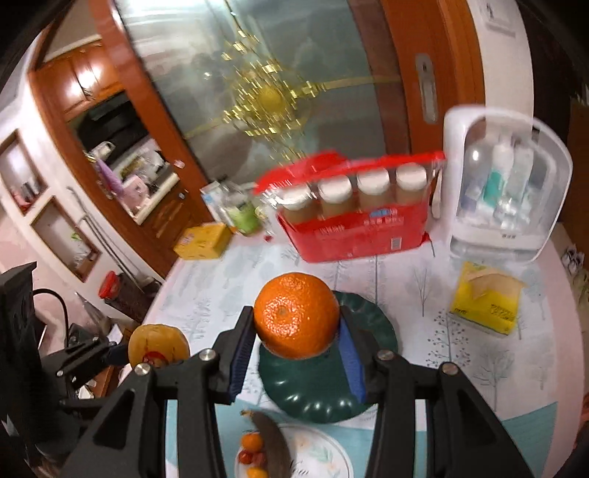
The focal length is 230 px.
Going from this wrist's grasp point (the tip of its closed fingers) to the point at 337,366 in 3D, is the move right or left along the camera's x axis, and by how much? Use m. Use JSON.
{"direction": "right", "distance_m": 0.068}

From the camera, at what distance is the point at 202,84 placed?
0.413m

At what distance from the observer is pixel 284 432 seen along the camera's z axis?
283mm

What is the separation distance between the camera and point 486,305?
0.254 metres

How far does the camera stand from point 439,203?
43.0 cm

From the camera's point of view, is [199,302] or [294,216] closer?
[294,216]

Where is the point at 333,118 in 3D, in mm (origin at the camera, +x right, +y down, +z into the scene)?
(88, -310, 448)

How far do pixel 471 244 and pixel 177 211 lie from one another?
65.79 inches

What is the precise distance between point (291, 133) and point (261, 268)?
34.2 centimetres

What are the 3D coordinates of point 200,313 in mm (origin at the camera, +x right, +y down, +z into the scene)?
(-237, 152, 511)

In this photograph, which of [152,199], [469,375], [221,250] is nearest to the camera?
[469,375]

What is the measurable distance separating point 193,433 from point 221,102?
0.615 meters

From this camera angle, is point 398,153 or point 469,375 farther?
point 398,153

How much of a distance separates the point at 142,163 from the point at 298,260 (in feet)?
4.867

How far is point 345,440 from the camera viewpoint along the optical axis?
0.250 meters

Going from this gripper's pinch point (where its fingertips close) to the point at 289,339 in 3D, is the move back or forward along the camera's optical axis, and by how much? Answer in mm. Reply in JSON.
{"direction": "back", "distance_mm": 31}

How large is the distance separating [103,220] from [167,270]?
580 mm

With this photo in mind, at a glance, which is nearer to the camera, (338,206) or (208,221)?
(338,206)

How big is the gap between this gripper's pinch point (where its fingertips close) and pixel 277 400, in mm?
274

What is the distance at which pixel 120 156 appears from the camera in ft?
4.386

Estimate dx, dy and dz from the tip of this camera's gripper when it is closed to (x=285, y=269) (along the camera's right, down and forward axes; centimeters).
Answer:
(-2.4, 0.2, 39.1)

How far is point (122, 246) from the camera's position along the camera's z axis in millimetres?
1218

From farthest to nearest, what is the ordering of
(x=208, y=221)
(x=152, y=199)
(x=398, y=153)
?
(x=152, y=199) > (x=208, y=221) > (x=398, y=153)

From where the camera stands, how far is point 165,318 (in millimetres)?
539

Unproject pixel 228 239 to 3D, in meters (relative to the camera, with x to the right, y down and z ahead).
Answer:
(-0.202, -0.042, 0.657)

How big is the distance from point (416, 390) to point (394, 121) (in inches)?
20.64

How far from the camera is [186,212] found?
1.543 meters
